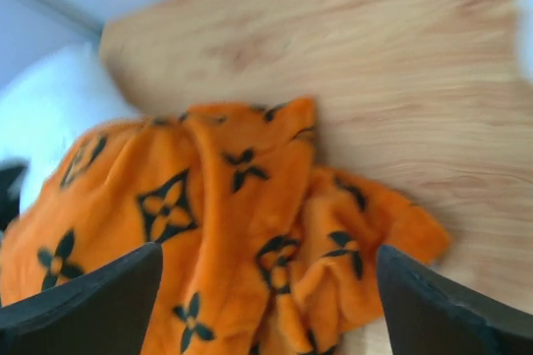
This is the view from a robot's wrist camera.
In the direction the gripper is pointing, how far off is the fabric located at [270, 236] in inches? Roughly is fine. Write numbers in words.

Four inches

